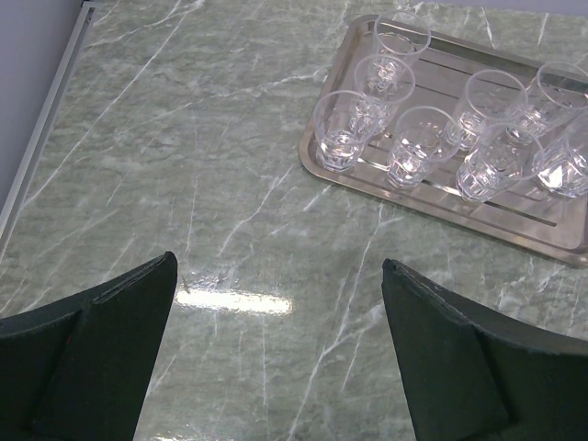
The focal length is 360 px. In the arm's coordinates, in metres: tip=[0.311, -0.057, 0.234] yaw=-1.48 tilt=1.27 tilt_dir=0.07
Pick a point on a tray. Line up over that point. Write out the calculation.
Tray: pixel (552, 241)
Going straight down, the gripper lands at: (277, 325)
Error right in the image ≈ 0.296 m
Error up in the image ≈ 0.089 m
Image right, in the arm's axes = (cos(yaw), sin(yaw)) = (cos(-1.48), sin(-1.48)) = (0.091, -0.996)
Image up, in the arm's axes = (-sin(yaw), cos(yaw)) = (0.996, 0.091)
Move = error right * image right + error up * image up = 0.296 * (0.091, -0.996) + 0.089 * (0.996, 0.091) = (0.116, -0.287) m
New position = tip + move = (0.311, -0.057) + (0.116, -0.287) = (0.427, -0.344) m
Distance to move = sqrt(0.116^2 + (-0.287)^2) = 0.310 m
Already lined up (within 0.02 m)? 0.310 >= 0.02, so no
